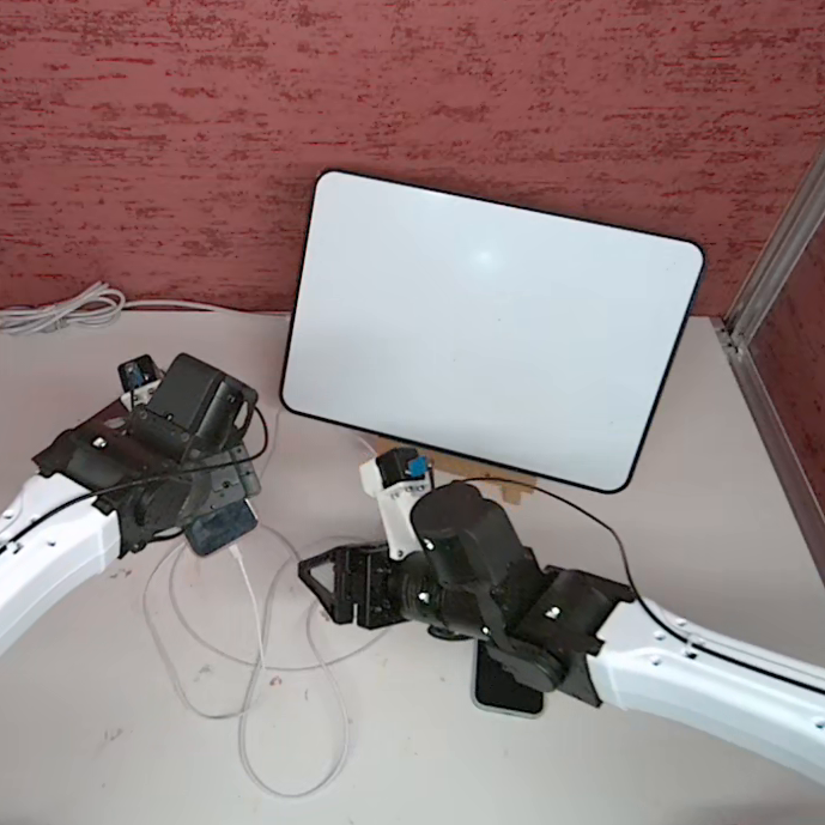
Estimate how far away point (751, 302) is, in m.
1.222
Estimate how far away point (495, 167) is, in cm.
107.6
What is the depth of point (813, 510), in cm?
110.2
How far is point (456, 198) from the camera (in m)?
0.930
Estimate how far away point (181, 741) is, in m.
0.861
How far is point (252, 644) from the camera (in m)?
0.923
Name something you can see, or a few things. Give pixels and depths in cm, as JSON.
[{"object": "white board black frame", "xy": [508, 335], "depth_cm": 91.8}, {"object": "white power strip cord", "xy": [98, 298], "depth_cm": 122.0}]
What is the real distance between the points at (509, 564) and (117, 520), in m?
0.282
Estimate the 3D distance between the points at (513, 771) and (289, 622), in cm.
26.7
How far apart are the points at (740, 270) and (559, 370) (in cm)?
46.6
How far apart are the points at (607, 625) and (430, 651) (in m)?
0.369
